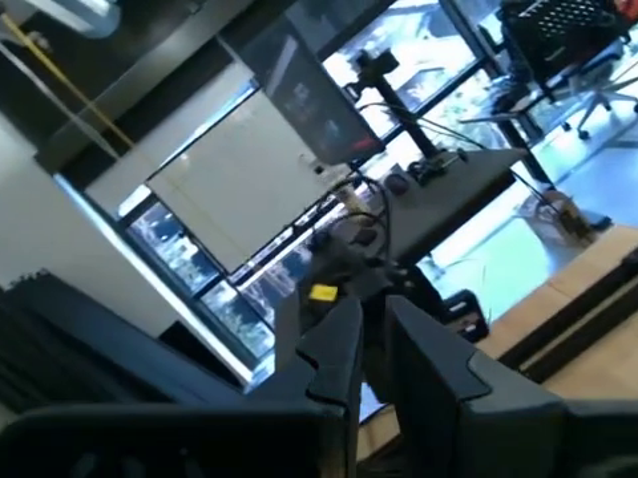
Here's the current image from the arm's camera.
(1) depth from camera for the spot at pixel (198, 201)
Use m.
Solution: 3.30
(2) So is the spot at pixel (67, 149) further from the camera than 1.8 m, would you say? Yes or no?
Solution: Yes
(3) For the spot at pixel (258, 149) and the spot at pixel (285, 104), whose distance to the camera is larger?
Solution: spot at pixel (258, 149)
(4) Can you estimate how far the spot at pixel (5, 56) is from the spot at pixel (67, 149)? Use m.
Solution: 0.75
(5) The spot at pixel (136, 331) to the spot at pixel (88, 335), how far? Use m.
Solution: 0.39
